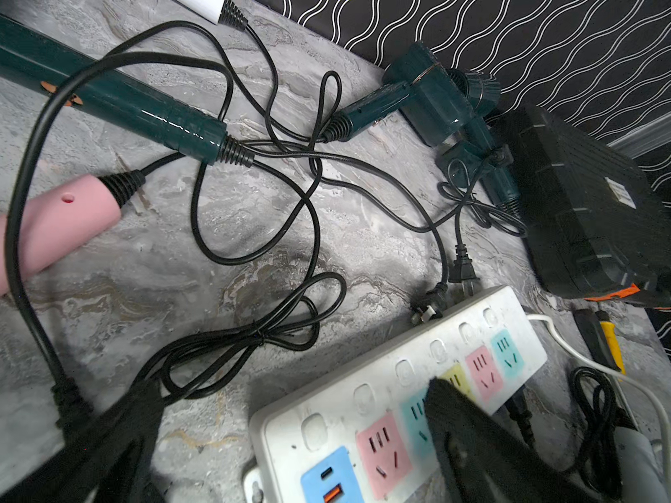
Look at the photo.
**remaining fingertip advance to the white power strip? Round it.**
0.04 metres

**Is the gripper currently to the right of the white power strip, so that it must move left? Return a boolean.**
False

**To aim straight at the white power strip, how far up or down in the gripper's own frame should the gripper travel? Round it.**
0.09 metres down

